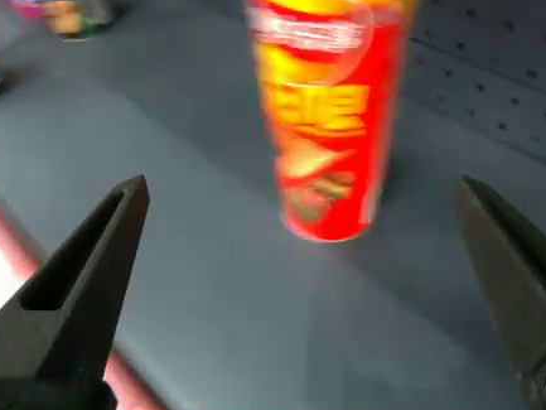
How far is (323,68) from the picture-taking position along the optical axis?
15.9 cm

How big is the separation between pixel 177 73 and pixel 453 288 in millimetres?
302

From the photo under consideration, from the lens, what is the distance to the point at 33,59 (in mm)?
429

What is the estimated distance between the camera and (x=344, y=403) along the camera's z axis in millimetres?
228

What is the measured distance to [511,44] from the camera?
26.9 centimetres

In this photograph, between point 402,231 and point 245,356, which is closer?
point 245,356

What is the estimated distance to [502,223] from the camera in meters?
0.102

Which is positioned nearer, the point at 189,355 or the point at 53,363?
the point at 53,363

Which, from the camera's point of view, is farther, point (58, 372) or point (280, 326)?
point (280, 326)

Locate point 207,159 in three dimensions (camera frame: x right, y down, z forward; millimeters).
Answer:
(-52, -36, 333)

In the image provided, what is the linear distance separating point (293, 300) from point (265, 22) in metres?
0.169

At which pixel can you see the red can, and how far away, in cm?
[331, 104], 17.5 cm

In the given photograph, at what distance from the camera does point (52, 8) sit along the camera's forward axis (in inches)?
15.87

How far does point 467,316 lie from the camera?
250mm

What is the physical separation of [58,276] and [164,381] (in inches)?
6.94

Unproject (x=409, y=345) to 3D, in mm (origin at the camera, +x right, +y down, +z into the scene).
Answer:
(79, 81, 243)

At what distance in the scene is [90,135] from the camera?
360 mm

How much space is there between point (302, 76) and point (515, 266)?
10.6cm
